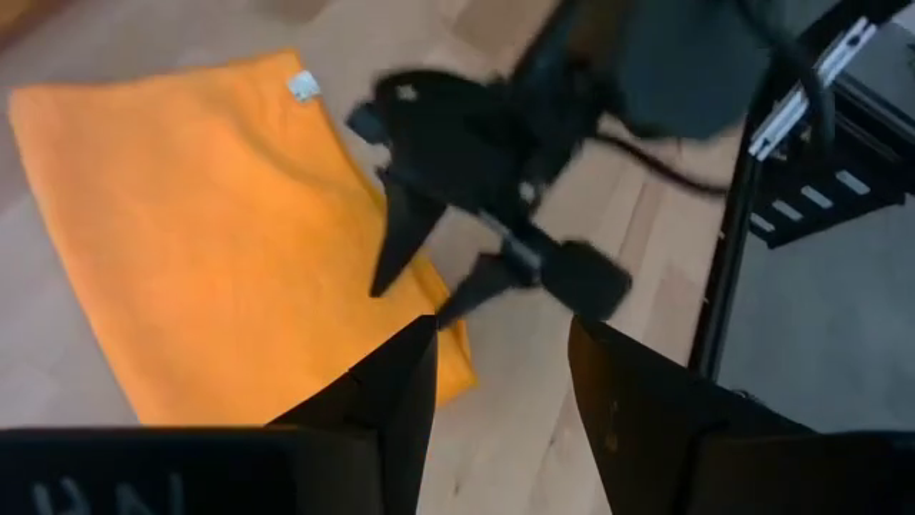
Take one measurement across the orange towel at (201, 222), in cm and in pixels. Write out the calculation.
True size: about 19.5 cm
Edge pixels: (76, 293), (341, 145)
Size in pixels = sqrt((341 - 76)^2 + (293 - 145)^2) = 304 px
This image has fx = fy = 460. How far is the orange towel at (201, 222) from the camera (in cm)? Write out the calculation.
Depth = focal length * true size / size in pixels = 460 * 19.5 / 304 = 29.5 cm
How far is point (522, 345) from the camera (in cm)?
35.0
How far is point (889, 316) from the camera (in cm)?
176.9
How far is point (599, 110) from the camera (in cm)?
22.0
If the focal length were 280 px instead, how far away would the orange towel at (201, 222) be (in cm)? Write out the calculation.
Depth = focal length * true size / size in pixels = 280 * 19.5 / 304 = 18.0 cm
